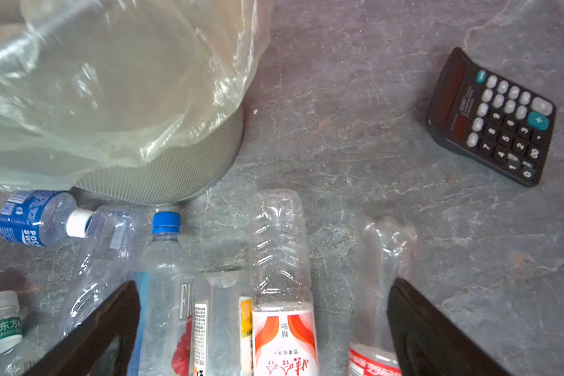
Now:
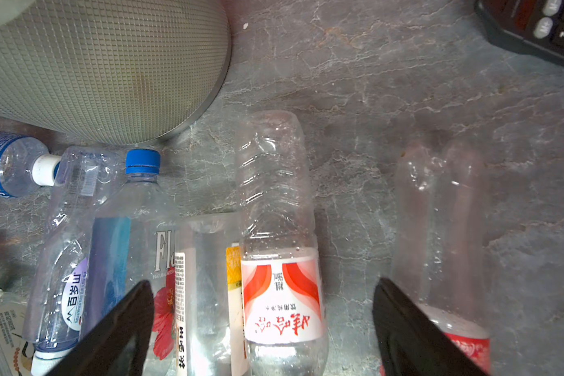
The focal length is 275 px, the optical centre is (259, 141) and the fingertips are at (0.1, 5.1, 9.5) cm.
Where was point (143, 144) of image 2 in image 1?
[165, 206]
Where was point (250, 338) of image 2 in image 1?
out of view
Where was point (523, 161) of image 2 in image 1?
[464, 237]
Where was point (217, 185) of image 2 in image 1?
[228, 244]
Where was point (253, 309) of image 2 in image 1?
[263, 354]
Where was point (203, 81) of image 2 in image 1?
[222, 157]
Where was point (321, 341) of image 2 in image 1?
out of view
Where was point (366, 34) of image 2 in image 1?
[349, 128]
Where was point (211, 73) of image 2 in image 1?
[228, 150]
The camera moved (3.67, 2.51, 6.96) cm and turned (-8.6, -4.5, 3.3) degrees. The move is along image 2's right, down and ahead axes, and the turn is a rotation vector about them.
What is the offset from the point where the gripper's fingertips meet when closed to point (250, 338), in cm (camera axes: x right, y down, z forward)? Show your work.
Same point in image 1: out of view, so can't triangulate
Depth ~ 19.2 cm
Right of the camera ~ -0.7 cm
Down from the camera ~ 12.8 cm
Offset = (right, down, depth) - fingertips = (-0.7, 12.8, 19.2) - (0.1, 5.1, 9.5) = (-0.8, 7.7, 9.7) cm
Would the fingertips close on that exact spot? no
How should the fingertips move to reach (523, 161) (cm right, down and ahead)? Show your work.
Same point in image 1: (464, 237)
Lens distortion: small
With the camera's turn undone = (464, 237) rotated by (8.6, 4.5, -3.3) degrees = (495, 185)
Shift in x = 495 - 523 = -28 px
Pixels from centre = 495 - 259 = 236 px
Depth = (focal length * move right - pixels from centre * move ahead) / shift = (275 * 3.67 - 236 * 6.96) / (-28) = (1009.25 - 1642.56) / (-28) = -633.31 / (-28) = 22.6 cm
Right of the camera = (x - centre x) * depth / focal length = (523 - 259) * 22.6 / 275 = 21.7 cm
Down from the camera = (y - centre y) * depth / focal length = (161 - 141) * 22.6 / 275 = 1.6 cm
Offset = (right, down, depth) - fingertips = (21.7, 1.6, 22.6) - (0.1, 5.1, 9.5) = (21.6, -3.5, 13.1) cm
Would the fingertips close on that exact spot? no
